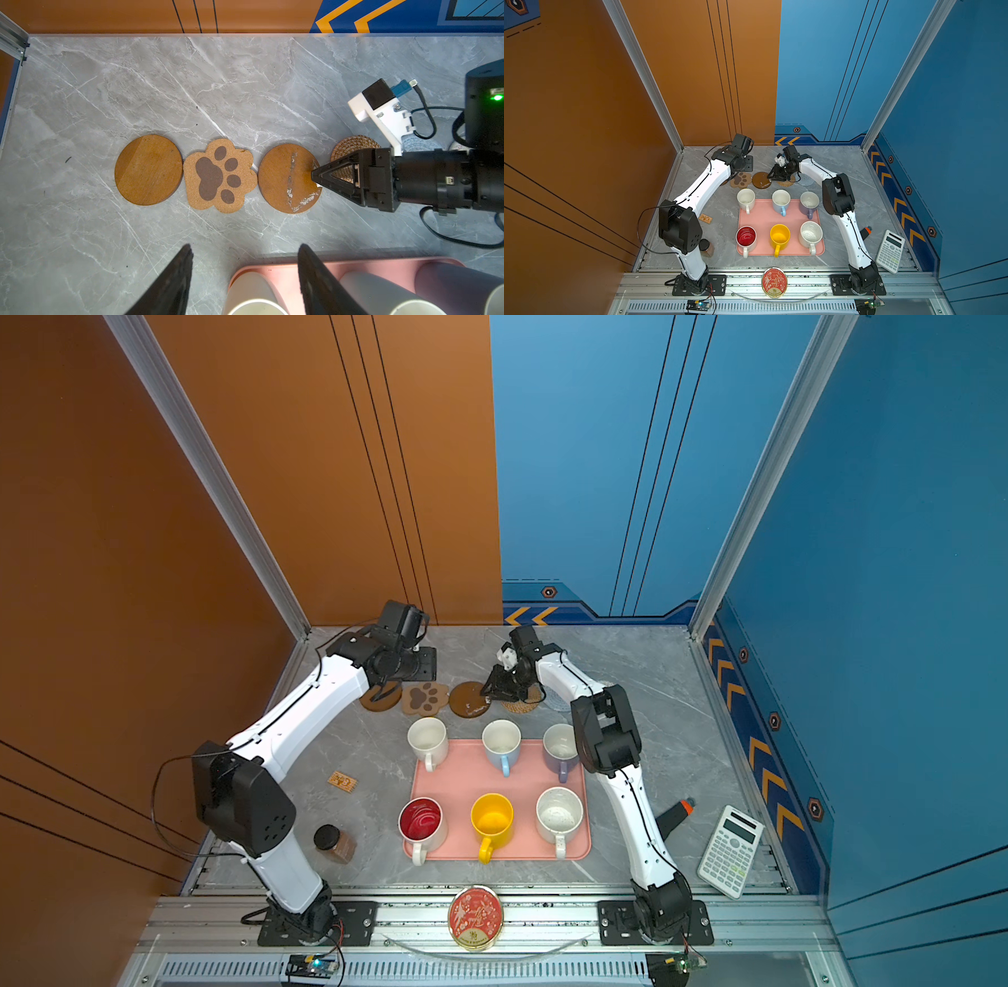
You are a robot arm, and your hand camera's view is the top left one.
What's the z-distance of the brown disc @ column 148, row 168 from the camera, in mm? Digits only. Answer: 292
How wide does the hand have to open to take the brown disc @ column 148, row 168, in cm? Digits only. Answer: 11.0
